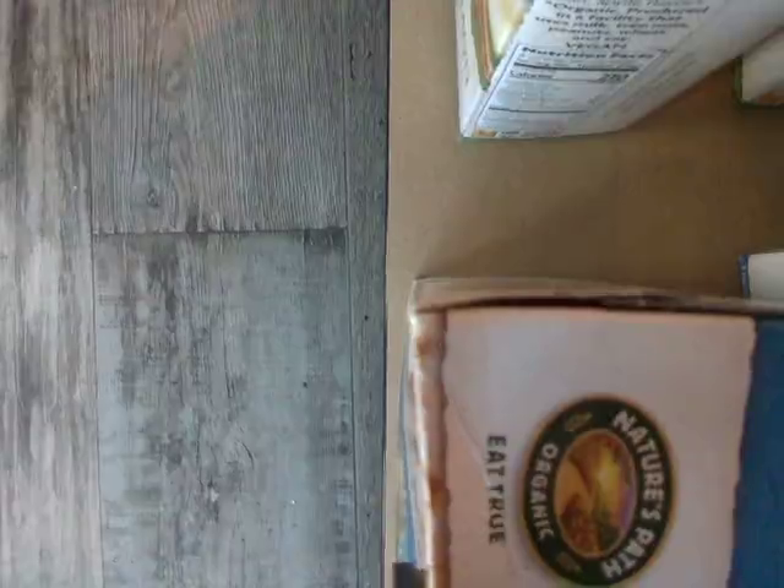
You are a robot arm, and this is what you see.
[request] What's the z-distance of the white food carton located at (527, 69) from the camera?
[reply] 19.3 centimetres
